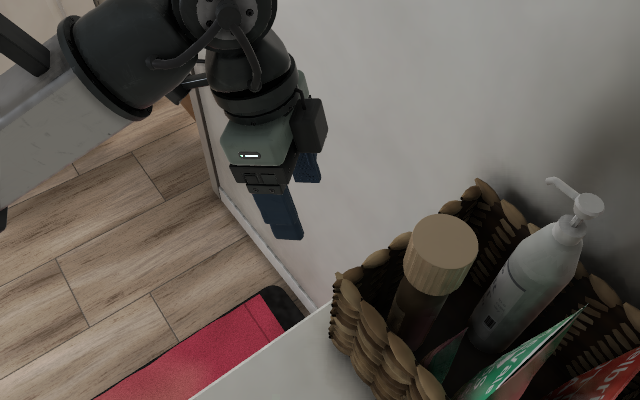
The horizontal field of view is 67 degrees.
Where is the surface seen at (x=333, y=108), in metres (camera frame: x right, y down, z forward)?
(0.024, -0.165, 0.877)

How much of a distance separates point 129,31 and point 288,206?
0.189 meters

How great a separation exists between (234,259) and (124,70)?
4.908 feet

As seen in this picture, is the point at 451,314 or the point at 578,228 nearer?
the point at 578,228

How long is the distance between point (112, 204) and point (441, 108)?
159.9 cm

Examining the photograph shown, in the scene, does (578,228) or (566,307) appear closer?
(578,228)

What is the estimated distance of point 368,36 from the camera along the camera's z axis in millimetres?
696

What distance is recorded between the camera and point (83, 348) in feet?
5.135

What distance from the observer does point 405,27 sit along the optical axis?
0.626m

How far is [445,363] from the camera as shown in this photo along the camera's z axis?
0.531 meters

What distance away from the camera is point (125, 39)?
1.022 feet

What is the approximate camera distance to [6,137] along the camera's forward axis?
1.104ft

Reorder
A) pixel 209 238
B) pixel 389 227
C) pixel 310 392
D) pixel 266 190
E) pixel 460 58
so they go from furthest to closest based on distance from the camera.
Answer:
pixel 209 238 → pixel 389 227 → pixel 310 392 → pixel 460 58 → pixel 266 190

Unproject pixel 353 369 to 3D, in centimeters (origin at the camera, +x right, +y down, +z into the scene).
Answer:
(4.4, 22.1, 63.5)

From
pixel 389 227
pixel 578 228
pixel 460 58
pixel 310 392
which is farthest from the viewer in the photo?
pixel 389 227

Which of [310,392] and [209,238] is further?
[209,238]

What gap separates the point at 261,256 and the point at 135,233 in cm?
48.7

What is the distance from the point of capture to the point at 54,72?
0.323 metres

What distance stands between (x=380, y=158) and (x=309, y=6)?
272mm

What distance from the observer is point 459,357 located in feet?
2.105

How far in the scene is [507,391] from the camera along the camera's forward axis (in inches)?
16.36

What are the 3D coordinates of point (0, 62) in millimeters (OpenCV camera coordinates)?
(-1286, -554, 1962)

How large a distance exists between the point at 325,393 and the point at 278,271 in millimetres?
1127
